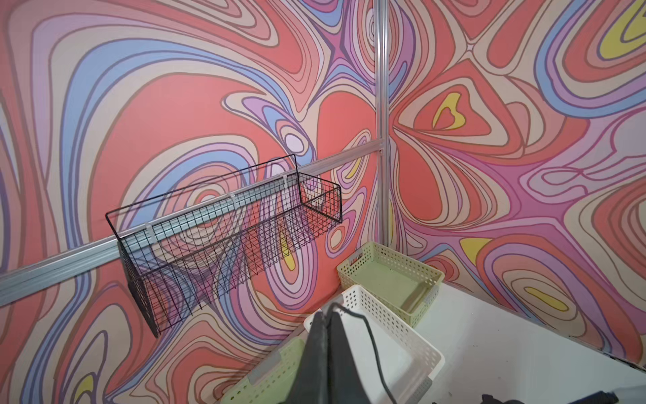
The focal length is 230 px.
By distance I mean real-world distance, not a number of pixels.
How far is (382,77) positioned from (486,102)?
1.060 ft

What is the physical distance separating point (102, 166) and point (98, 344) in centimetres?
29.9

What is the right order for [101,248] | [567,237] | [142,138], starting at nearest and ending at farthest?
[101,248], [142,138], [567,237]

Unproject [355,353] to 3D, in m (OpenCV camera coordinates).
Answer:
(0.084, 0.394, 0.615)

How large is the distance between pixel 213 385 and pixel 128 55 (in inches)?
27.04

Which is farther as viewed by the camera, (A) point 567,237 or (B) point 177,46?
(A) point 567,237

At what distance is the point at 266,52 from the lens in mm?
521

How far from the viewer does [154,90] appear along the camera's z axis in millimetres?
399

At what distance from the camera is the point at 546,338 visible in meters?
0.59

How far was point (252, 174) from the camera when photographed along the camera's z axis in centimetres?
55.2

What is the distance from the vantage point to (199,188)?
47.7 centimetres

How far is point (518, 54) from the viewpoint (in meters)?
0.52

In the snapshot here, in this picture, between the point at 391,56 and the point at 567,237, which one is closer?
the point at 567,237

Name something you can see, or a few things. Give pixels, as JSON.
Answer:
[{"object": "dark cable", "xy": [374, 346]}]

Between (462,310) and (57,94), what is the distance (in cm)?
99.9

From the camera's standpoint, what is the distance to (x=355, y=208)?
2.787 feet

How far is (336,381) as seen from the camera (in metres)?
0.06

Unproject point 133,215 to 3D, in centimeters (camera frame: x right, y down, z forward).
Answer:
(-34.7, 2.9, 40.8)
